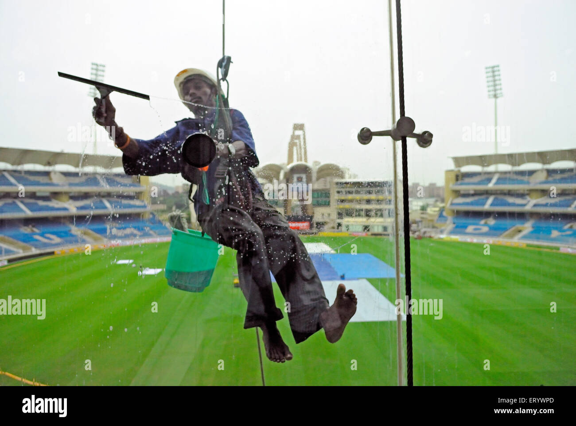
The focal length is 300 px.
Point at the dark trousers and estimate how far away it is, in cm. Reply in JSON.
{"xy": [267, 256], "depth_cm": 151.0}
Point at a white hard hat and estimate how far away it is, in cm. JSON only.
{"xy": [189, 74], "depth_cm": 151.4}
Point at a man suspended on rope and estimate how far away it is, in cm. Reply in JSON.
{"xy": [240, 216], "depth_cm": 149.6}
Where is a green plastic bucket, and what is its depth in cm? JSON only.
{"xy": [190, 260], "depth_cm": 156.7}
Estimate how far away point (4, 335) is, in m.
1.648
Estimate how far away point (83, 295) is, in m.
1.594
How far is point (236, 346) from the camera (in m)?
1.569
